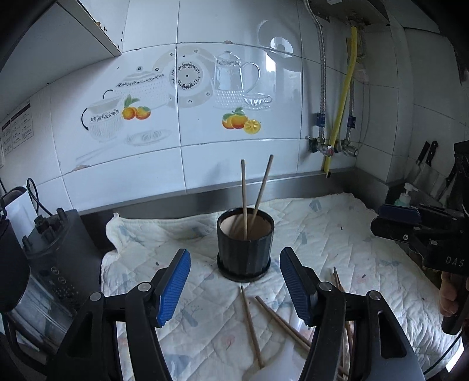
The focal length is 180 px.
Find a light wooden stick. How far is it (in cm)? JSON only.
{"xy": [245, 302], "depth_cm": 28.2}
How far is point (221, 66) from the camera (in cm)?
31.4
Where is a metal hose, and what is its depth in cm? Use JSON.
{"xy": [323, 68], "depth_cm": 33.2}
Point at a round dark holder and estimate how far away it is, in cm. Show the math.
Pixel: (241, 261)
Edge pixels: (217, 242), (270, 248)
Size in pixels = sqrt((270 - 217)^2 + (248 - 242)^2) = 53 px
Actual size: about 9.3 cm
Distance = focal length * actual size / size in pixels = 180 * 9.3 / 53 = 31.6 cm
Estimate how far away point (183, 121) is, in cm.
35.1
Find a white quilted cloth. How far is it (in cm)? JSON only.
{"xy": [204, 343], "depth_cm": 21.4}
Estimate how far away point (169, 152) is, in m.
0.37
